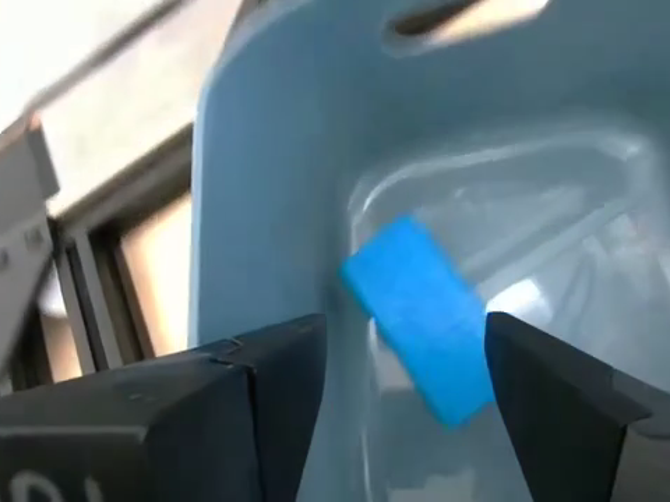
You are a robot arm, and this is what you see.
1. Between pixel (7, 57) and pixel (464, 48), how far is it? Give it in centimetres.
approximately 31.4 centimeters
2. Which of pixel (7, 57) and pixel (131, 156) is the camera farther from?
pixel (7, 57)
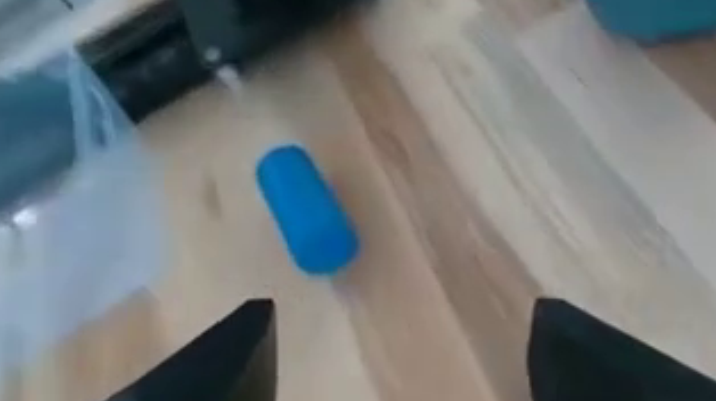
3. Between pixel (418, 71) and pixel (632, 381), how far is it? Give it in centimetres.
approximately 33.2 centimeters
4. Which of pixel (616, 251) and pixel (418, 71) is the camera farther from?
pixel (418, 71)
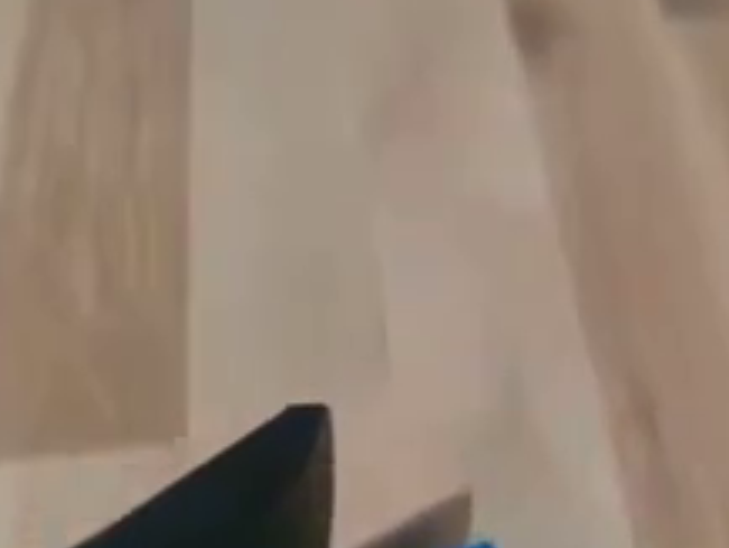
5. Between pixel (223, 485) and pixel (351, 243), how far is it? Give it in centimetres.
approximately 17.6 centimeters
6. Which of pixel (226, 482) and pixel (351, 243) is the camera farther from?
pixel (351, 243)
